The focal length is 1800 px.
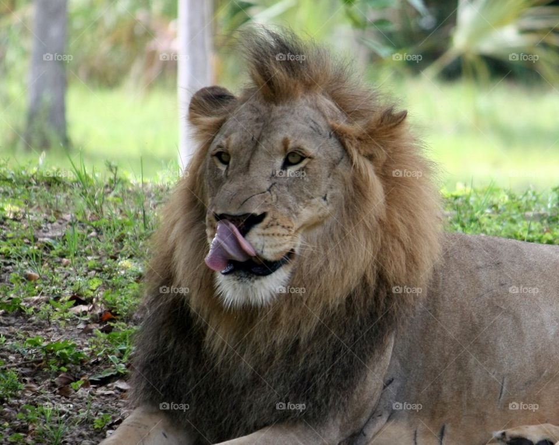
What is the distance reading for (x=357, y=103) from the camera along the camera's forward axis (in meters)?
7.64

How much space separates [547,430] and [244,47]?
2163 mm

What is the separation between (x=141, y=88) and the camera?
35875mm

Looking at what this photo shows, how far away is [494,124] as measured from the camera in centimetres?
3537

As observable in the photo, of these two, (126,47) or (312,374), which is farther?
(126,47)

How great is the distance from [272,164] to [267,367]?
0.88m

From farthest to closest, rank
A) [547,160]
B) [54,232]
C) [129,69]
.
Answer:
[129,69] > [547,160] > [54,232]

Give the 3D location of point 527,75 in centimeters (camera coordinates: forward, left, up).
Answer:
(4075, -563, 334)

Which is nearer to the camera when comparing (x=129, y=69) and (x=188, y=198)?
(x=188, y=198)

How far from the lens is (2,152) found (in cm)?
2056

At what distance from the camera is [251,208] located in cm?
667

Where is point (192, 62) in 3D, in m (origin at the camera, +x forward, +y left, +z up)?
(15.23, 0.74, 1.36)

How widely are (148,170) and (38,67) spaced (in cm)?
922

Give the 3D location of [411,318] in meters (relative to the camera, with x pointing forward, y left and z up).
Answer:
(7.91, -0.58, -0.42)

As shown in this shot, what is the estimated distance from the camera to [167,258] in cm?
793

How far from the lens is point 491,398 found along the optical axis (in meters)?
8.12

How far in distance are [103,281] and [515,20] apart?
20.6 metres

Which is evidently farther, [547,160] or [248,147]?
[547,160]

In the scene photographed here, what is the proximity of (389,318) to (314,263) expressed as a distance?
0.58 metres

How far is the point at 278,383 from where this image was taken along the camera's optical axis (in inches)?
286

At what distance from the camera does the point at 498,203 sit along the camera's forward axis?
13.7 meters

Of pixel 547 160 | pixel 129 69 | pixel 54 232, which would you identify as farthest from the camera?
pixel 129 69

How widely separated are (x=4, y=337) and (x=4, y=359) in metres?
0.31
